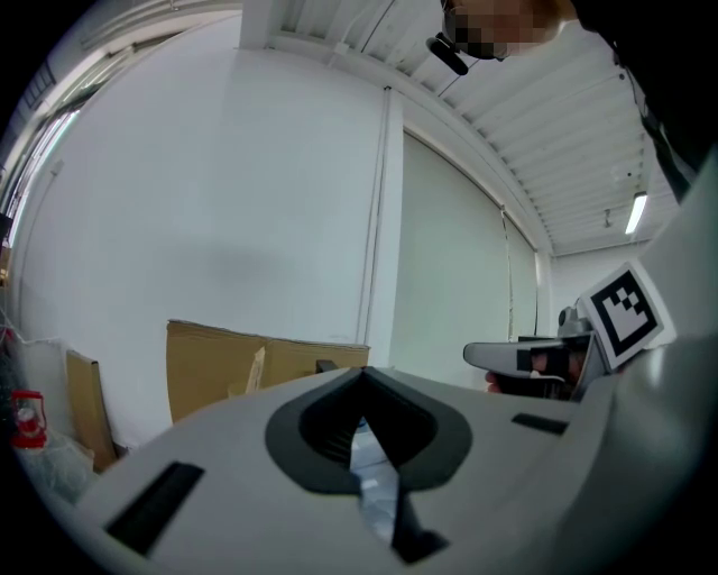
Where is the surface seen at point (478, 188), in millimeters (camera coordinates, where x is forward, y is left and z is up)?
(1443, -1269, 1074)

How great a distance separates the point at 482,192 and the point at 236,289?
227.6cm

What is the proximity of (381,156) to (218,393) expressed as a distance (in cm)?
108.4

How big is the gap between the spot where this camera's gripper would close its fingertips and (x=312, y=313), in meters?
0.42

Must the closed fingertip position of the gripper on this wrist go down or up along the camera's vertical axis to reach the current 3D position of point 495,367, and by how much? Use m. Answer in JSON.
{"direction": "down", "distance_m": 0.027}

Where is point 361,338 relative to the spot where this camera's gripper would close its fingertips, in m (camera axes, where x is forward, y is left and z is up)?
(0.435, 0.003, -0.115)

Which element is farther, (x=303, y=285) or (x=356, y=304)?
(x=356, y=304)

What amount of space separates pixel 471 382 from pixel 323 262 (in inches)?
51.80

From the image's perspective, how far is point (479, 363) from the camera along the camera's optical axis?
0.15 meters

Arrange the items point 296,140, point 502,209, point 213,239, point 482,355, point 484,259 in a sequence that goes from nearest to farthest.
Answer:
point 482,355
point 213,239
point 296,140
point 484,259
point 502,209

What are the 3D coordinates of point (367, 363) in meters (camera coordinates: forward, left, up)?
(0.509, -0.022, -0.240)

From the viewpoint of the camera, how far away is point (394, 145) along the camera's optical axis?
0.70 meters

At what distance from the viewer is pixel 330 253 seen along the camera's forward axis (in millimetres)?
539

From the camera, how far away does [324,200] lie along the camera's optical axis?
0.54m

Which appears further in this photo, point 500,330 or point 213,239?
point 500,330

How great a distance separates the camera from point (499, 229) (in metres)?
1.52

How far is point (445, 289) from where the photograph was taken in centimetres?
96.3

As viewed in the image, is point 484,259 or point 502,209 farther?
point 502,209

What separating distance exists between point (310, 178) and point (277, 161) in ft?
0.44

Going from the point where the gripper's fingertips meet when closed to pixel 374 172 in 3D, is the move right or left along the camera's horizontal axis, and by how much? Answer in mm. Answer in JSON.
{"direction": "right", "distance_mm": 52}

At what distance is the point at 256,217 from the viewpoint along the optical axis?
442 millimetres

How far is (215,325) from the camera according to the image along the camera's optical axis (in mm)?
373

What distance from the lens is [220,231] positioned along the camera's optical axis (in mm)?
394

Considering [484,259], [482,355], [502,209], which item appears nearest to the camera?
[482,355]

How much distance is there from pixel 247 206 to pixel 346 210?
329 millimetres

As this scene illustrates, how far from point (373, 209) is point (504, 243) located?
182.7 centimetres

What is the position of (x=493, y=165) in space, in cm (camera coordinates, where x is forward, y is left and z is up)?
(128.9, -141.7, 130.8)
